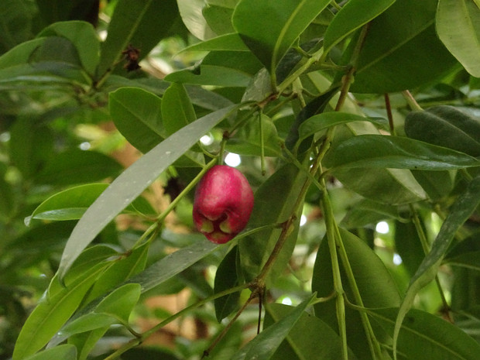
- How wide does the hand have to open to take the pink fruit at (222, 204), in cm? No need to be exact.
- Looks like 2 cm.
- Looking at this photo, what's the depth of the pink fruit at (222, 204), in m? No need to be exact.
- 0.37 m.
